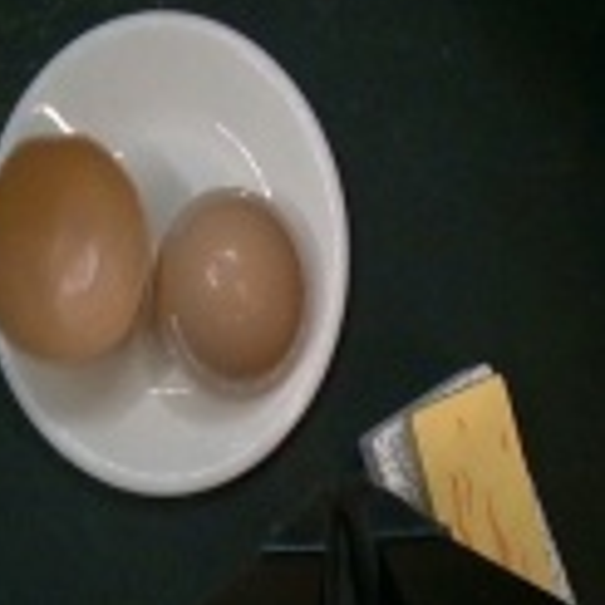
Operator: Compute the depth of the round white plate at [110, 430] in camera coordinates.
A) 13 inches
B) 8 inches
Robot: B
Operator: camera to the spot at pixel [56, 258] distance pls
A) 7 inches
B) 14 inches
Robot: A
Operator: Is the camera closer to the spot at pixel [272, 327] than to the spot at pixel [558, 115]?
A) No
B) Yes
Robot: B
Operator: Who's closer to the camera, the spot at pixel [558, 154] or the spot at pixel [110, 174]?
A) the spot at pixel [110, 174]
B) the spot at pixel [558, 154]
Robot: A
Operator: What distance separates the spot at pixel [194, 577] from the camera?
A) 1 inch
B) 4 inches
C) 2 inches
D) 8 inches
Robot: D
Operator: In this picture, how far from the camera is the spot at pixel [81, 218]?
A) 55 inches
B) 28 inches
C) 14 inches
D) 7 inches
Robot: D
